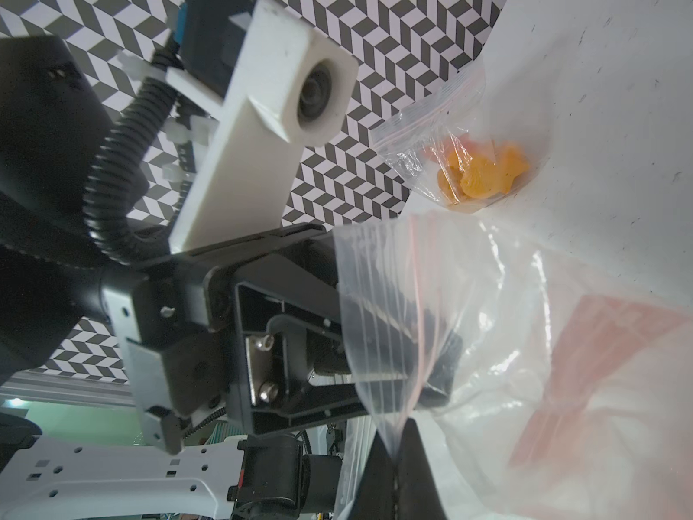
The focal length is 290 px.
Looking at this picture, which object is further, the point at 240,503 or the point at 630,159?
the point at 240,503

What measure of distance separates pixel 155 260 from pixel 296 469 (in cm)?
34.9

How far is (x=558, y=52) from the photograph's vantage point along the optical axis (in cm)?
28.0

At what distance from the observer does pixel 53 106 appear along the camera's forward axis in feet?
0.416

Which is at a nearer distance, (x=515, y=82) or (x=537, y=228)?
(x=537, y=228)

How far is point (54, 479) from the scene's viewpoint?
29.7 centimetres

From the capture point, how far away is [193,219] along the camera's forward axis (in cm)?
11.5

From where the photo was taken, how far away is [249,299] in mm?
109

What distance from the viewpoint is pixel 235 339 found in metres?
0.114

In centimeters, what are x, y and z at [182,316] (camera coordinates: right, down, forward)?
(-5.9, 2.0, 11.2)

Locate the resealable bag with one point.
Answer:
(503, 315)

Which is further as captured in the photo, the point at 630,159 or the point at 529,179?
the point at 529,179

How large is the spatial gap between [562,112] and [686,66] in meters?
0.081

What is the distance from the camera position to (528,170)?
0.862 ft

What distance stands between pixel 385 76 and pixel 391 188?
0.179 meters

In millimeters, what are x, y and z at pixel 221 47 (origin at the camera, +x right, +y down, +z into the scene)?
(-38, -62, 98)

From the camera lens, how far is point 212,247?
0.122 meters

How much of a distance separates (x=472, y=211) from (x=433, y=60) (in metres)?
0.317
